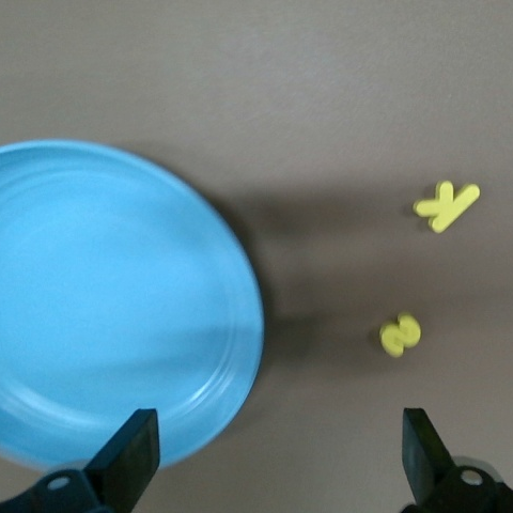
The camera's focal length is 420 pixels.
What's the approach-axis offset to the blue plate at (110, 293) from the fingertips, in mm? 77 millimetres.
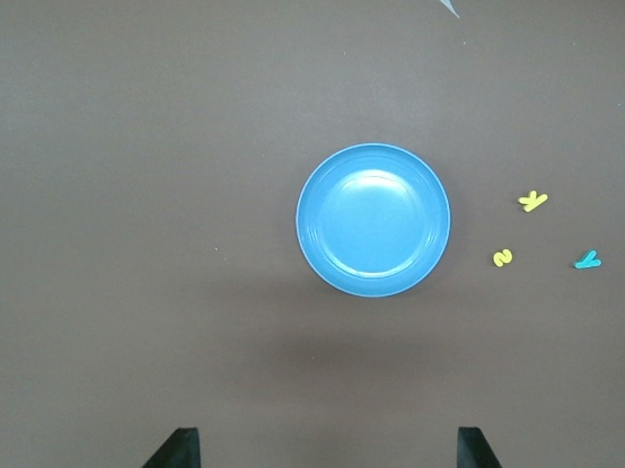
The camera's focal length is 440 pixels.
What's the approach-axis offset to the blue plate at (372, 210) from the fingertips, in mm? 422 millimetres.
